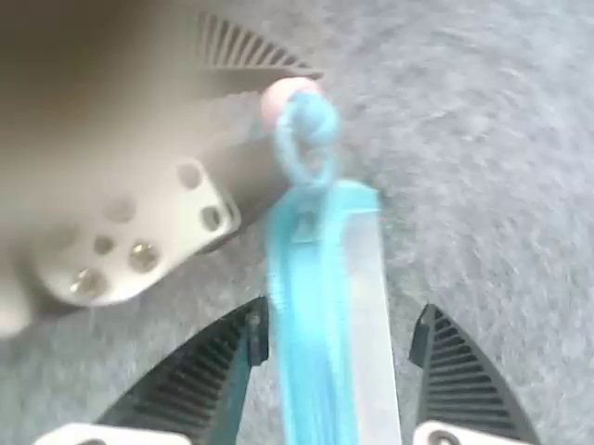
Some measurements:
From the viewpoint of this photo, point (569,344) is 23.8 cm away.
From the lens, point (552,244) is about 23.8 cm away.
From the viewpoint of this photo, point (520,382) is 23.6 cm away.
